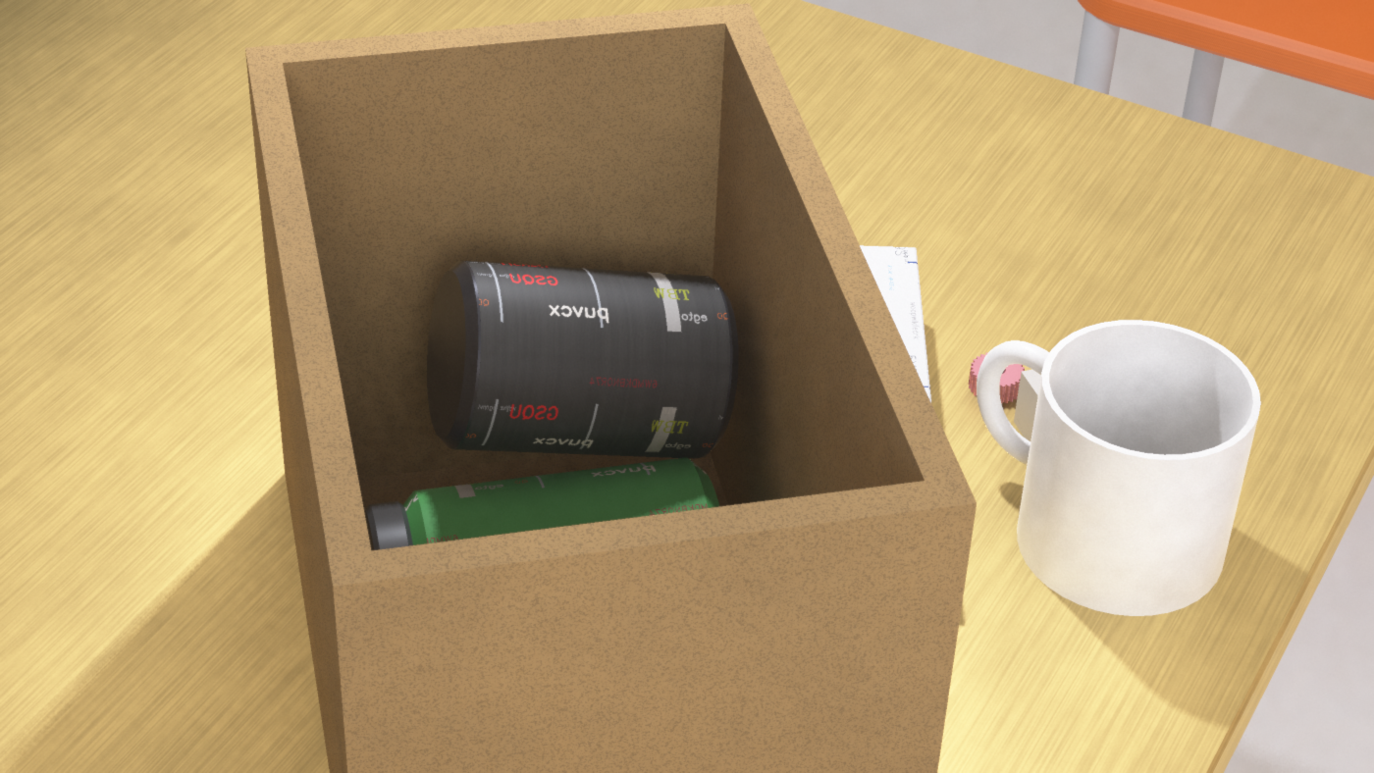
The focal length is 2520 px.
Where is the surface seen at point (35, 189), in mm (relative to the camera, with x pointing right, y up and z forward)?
(-328, 99, 1266)

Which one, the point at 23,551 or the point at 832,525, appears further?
the point at 23,551

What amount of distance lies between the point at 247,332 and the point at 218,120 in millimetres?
180

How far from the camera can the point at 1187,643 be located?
1048 mm

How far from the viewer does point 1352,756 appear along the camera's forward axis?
1908 millimetres

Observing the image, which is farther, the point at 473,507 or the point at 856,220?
the point at 856,220

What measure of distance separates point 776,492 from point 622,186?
0.14 meters

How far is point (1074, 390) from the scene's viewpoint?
3.555 feet

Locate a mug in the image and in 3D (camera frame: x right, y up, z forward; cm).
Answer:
[1116, 497], at (17.4, -4.5, 102.0)

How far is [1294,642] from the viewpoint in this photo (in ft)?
6.56

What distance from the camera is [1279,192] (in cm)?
130.1

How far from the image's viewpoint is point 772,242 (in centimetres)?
95.8

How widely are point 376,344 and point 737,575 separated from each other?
0.32 metres

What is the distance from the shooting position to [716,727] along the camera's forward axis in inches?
32.44

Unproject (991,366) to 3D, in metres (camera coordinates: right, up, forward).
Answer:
(0.132, 0.009, 1.087)

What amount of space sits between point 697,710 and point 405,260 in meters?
0.29

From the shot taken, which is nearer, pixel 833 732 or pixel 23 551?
pixel 833 732

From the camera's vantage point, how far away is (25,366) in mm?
1160
